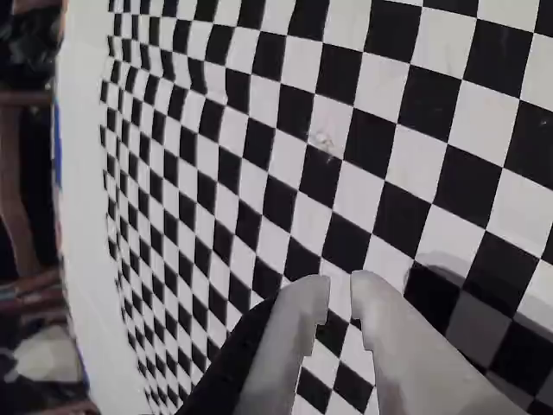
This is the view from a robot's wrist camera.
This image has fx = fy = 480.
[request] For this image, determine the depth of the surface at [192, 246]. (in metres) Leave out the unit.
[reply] 0.277
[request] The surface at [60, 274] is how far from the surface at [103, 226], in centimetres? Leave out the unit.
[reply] 34.2
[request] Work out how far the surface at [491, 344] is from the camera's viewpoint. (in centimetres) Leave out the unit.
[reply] 13.6
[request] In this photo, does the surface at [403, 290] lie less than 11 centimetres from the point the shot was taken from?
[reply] No.
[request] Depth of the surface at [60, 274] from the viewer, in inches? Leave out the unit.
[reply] 26.4
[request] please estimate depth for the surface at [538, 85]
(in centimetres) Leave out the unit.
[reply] 11.3
